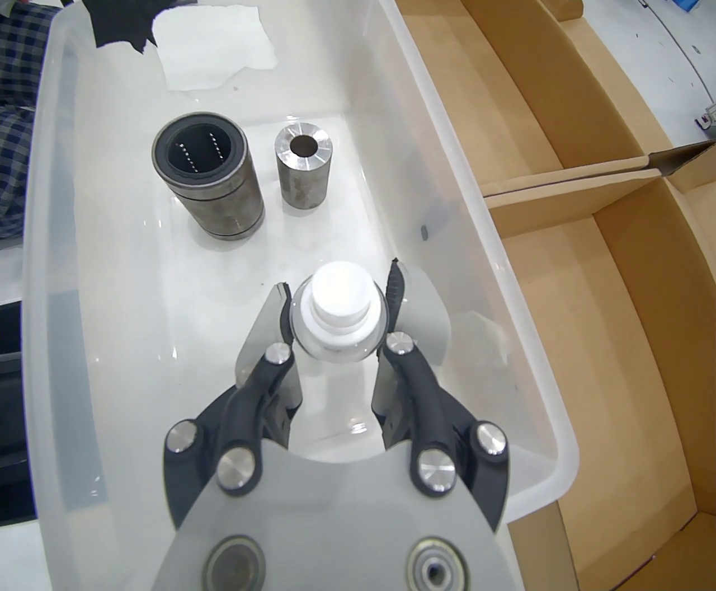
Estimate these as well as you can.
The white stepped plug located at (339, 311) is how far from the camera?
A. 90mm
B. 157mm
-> A
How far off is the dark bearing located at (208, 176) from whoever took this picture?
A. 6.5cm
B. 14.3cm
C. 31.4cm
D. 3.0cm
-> B
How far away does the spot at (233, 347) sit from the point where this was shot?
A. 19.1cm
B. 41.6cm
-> A
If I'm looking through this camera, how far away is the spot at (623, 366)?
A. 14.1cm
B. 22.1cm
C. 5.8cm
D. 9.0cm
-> B
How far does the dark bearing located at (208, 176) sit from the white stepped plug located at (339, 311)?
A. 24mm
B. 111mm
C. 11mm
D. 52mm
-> B
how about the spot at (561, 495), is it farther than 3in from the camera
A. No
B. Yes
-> B
